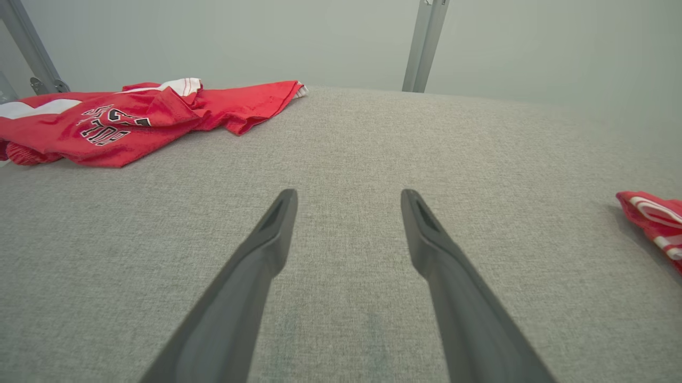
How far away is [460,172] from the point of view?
0.248 m

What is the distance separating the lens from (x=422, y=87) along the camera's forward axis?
28.75 inches

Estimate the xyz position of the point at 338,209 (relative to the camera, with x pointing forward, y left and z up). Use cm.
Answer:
(20.6, 0.1, -2.1)

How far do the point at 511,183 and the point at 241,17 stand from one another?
677 mm

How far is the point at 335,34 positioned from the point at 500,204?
0.589m

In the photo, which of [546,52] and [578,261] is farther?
[546,52]

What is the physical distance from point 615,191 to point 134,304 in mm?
409

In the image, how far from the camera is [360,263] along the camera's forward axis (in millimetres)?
175

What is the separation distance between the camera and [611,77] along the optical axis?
2.283ft

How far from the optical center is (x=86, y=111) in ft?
0.777

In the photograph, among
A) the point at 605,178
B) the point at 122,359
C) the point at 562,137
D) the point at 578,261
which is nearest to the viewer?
the point at 122,359

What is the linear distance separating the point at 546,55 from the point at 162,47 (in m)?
1.008

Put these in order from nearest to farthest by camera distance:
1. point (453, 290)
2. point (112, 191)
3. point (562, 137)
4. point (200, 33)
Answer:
1. point (453, 290)
2. point (112, 191)
3. point (562, 137)
4. point (200, 33)

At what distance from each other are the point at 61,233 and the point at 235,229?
12.6 cm

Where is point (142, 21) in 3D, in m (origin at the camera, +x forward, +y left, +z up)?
(0.613, 0.487, 0.400)

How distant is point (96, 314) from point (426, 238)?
189mm

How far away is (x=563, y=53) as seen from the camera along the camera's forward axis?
66.2 centimetres

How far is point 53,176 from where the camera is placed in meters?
0.220

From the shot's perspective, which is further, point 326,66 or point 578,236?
point 326,66

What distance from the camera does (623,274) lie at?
0.586 feet

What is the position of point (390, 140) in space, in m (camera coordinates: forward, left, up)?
(0.282, -0.054, 0.047)

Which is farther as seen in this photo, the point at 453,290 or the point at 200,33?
the point at 200,33

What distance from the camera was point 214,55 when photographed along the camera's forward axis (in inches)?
26.33
